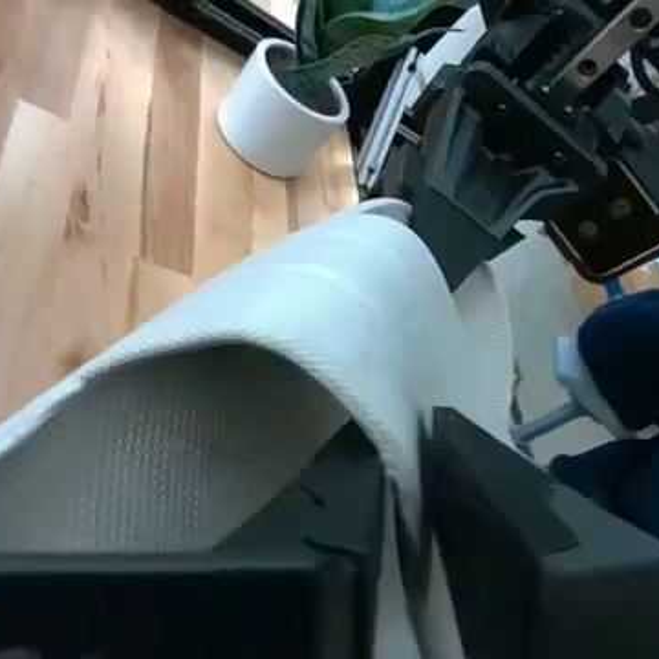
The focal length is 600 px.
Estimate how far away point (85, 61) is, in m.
0.459
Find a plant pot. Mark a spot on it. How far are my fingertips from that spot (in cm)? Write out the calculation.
Where the fingertips would meet: pixel (417, 438), depth ≈ 11.0 cm
Plant pot: pixel (275, 130), depth ≈ 50.5 cm
Forward = object depth - fingertip depth = 50.5 - 11.0 = 39.5 cm
Right of the fingertips ≈ -8.4 cm
Down from the fingertips ≈ -19.3 cm
Straight-line distance = √(forward² + right² + down²) = √(39.5² + (-8.4)² + (-19.3)²) = 44.8 cm
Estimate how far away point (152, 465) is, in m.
0.128
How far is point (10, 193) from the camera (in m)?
0.362
